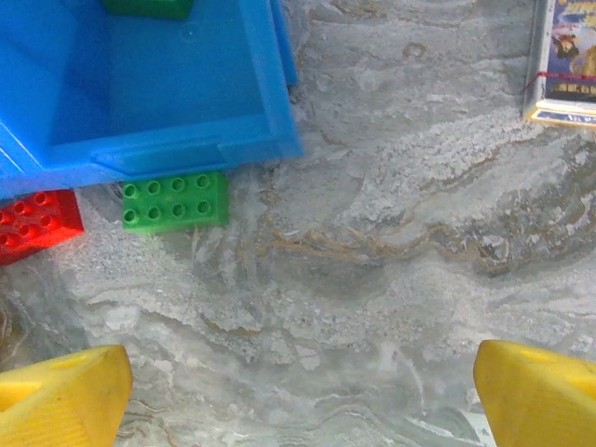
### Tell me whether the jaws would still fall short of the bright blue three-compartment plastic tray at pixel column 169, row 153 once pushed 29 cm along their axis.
no

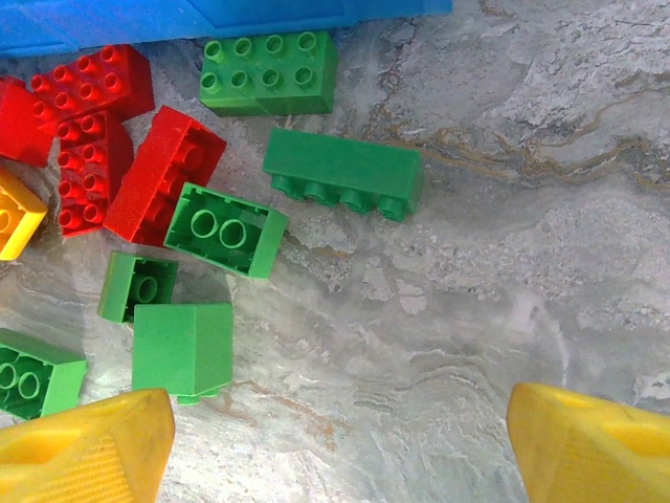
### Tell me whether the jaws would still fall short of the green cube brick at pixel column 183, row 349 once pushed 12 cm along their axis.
no

